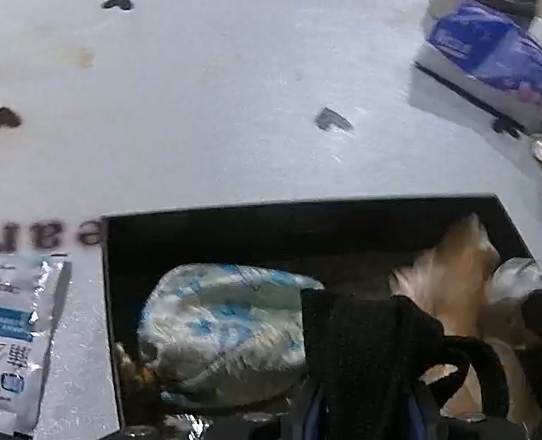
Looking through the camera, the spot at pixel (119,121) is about 35.8 cm away.
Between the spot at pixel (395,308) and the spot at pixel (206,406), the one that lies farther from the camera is the spot at pixel (206,406).
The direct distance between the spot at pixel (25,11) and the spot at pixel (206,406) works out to 38.7 cm.
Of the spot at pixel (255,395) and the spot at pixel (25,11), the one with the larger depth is the spot at pixel (25,11).
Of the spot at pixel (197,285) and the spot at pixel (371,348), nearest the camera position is the spot at pixel (371,348).
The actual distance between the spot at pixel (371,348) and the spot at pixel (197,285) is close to 10.2 cm.
